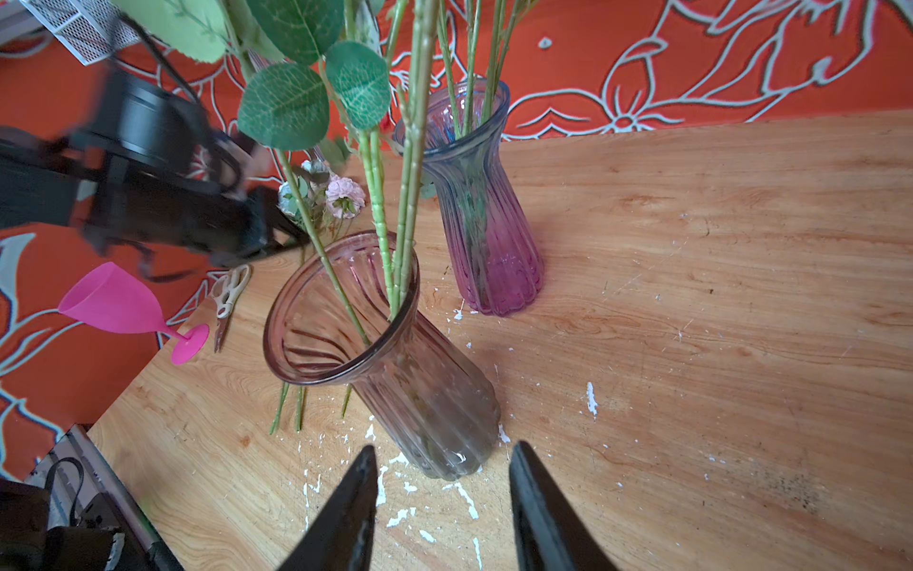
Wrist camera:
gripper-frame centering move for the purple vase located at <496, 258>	right by 1.9 in, down by 1.8 in
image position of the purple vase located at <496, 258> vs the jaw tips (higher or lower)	higher
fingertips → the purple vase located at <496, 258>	10.1 in
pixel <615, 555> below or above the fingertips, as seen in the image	below
